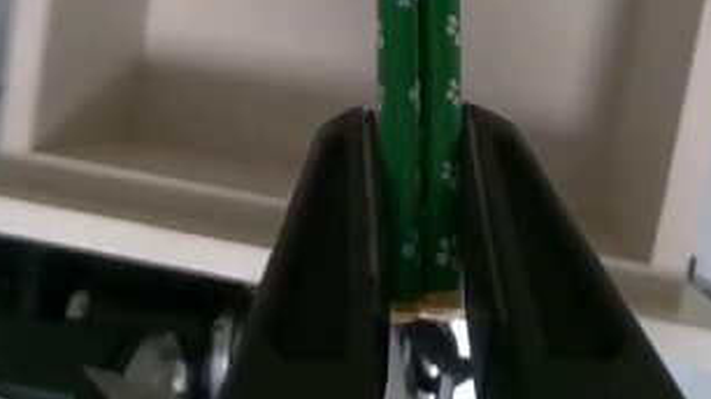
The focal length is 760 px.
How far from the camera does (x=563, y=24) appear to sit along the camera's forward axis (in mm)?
486

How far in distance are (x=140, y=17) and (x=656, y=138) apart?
33.1cm

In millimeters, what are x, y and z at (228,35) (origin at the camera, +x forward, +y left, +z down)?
(512, 86, -111)

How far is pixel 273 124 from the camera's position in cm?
51.6

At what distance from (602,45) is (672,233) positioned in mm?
164

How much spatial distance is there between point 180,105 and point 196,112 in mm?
12

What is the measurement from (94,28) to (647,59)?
32.3cm

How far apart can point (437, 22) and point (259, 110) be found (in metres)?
0.398

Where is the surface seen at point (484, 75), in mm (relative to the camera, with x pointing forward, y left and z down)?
(496, -85, -82)

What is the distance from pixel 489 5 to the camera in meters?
0.490

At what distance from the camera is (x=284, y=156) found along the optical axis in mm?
516

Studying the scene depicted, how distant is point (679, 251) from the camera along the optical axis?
1.206 feet

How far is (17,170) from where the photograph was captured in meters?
0.391

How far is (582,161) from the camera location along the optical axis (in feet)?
1.623

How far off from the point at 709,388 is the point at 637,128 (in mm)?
605

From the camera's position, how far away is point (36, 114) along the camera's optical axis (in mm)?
397

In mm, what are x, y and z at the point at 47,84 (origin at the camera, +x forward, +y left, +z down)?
(402, 163, -61)

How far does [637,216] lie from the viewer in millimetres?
403

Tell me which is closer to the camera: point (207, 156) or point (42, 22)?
point (42, 22)
